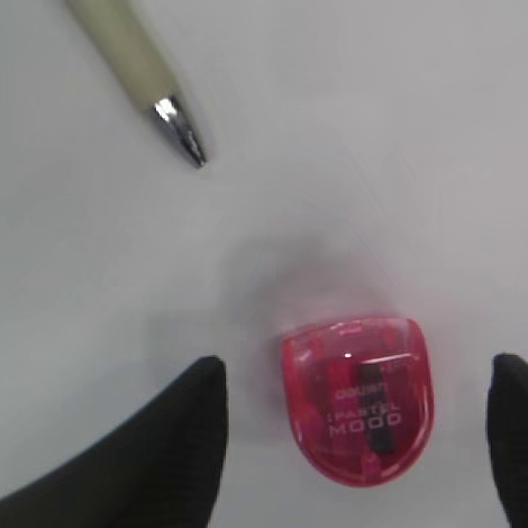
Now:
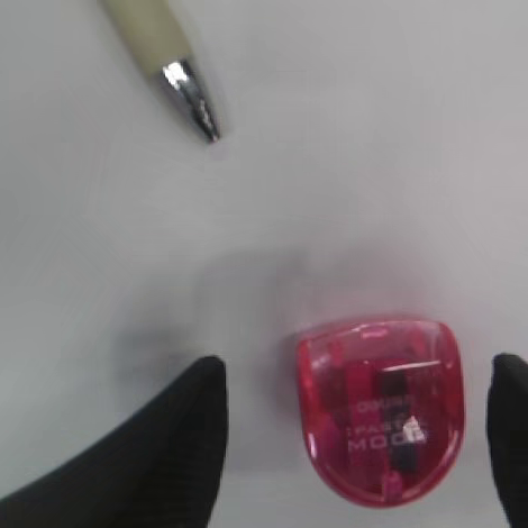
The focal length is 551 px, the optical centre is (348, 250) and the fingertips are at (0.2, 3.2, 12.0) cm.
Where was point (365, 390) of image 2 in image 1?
[344, 380]
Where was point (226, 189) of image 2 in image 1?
[214, 207]
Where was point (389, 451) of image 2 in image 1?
[367, 434]
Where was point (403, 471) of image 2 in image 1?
[380, 452]
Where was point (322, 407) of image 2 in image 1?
[306, 396]
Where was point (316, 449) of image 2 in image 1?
[301, 434]
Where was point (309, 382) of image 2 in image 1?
[293, 375]
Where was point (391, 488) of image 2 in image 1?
[370, 467]
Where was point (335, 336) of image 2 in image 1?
[315, 334]
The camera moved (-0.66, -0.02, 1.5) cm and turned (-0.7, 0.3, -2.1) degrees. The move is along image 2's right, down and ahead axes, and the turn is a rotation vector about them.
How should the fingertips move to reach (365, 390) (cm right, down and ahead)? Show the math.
In image 1: (344, 380)
Lens distortion: small
With the camera's turn undone = (344, 380) rotated by (0.7, -0.3, 2.1) degrees = (337, 373)
Shift in x = 337 - 365 = -28 px
Pixels from centre = 337 - 348 = -11 px
Depth = (focal length * move right - pixels from centre * move ahead) / shift = (551 * (-0.66) - (-11) * 1.5) / (-28) = (-363.66 - (-16.5)) / (-28) = -347.16 / (-28) = 12.4 cm
Right of the camera = (x - centre x) * depth / focal length = (365 - 348) * 12.4 / 551 = 0.4 cm
Down from the camera = (y - centre y) * depth / focal length = (390 - 250) * 12.4 / 551 = 3.2 cm
From the fingertips = (right, down, depth) - fingertips = (0.4, 3.2, 12.4) - (0.2, 3.2, 12.0) = (0.2, 0.0, 0.4) cm
Between the fingers? yes
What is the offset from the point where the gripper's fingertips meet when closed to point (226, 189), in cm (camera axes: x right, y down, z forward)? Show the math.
In image 1: (214, 207)
Lens distortion: small
With the camera's turn undone = (214, 207) rotated by (0.7, -0.3, 2.1) degrees = (213, 195)
Shift in x = 213 - 226 = -13 px
Pixels from centre = 213 - 348 = -135 px
Depth = (focal length * move right - pixels from centre * move ahead) / shift = (551 * (-0.66) - (-135) * 1.5) / (-13) = (-363.66 - (-202.5)) / (-13) = -161.16 / (-13) = 12.4 cm
Right of the camera = (x - centre x) * depth / focal length = (226 - 348) * 12.4 / 551 = -2.7 cm
Down from the camera = (y - centre y) * depth / focal length = (189 - 250) * 12.4 / 551 = -1.4 cm
From the fingertips = (right, down, depth) - fingertips = (-2.7, -1.4, 12.4) - (0.2, 3.2, 12.0) = (-2.9, -4.6, 0.4) cm
Between the fingers? no
